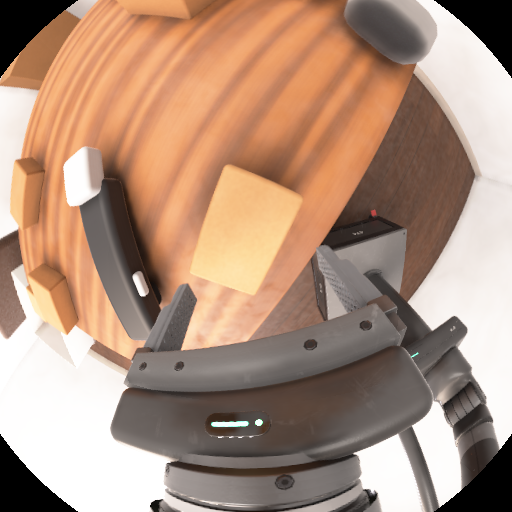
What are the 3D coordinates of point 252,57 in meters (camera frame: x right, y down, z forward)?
(-0.004, -0.234, 0.132)

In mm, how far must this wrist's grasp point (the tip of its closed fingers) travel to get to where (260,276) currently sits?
44

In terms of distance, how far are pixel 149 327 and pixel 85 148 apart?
229mm

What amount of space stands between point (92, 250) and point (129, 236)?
5.4 centimetres

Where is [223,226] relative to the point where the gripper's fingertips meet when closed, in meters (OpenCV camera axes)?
(-0.028, -0.044, 0.018)

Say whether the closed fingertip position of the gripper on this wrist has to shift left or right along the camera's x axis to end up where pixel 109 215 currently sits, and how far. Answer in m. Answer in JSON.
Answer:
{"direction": "left", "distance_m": 0.161}

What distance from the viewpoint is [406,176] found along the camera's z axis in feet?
2.75

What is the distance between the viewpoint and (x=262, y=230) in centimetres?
17.5

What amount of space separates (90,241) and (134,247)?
0.06m

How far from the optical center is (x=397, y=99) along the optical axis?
0.14 m

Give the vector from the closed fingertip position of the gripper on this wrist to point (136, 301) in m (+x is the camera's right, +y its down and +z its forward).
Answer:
(-0.141, 0.038, 0.036)

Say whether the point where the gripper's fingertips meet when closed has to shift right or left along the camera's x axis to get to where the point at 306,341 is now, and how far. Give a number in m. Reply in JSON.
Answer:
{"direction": "right", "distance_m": 0.020}

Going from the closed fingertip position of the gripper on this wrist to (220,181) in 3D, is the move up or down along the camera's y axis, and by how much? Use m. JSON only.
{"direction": "up", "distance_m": 0.082}

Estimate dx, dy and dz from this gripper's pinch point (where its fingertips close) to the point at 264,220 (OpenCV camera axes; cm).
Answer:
(1.1, -4.9, 1.7)

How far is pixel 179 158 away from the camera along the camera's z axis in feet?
0.61

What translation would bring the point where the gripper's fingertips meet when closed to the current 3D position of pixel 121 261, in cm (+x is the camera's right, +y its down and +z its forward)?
(-15.1, -1.0, 2.3)

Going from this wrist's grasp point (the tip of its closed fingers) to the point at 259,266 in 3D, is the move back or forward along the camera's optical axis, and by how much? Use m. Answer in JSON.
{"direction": "forward", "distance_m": 0.037}

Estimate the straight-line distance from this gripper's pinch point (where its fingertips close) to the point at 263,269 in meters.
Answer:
0.04

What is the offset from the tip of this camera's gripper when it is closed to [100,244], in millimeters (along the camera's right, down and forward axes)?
(-179, -30, 13)

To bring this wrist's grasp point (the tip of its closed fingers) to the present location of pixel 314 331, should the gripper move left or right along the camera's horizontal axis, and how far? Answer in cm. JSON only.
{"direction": "right", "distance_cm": 2.4}
